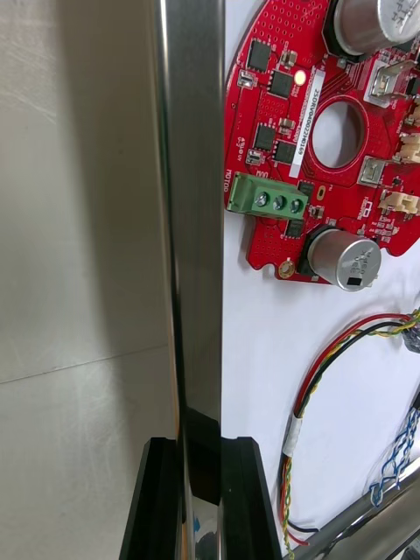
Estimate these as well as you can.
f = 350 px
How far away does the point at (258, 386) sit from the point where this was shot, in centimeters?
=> 14.6 cm
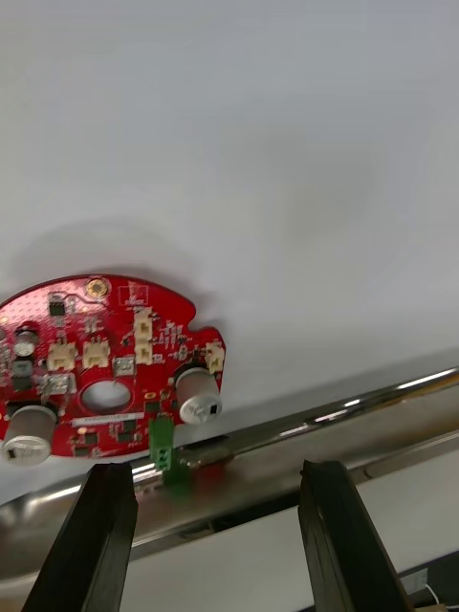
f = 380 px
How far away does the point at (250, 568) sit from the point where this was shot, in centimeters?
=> 21.9 cm
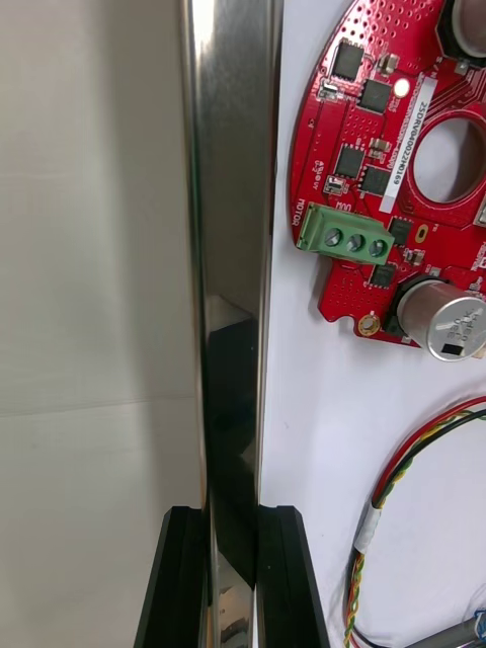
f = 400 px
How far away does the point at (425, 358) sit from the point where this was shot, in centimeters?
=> 16.3 cm
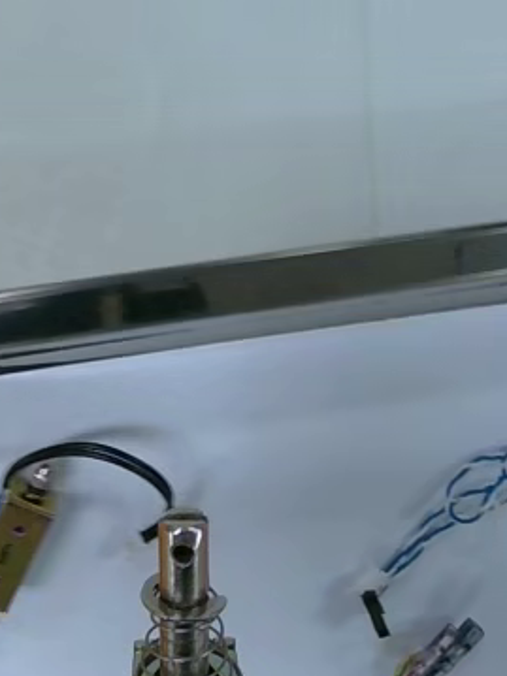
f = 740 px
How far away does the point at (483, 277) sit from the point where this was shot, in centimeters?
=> 19.3 cm
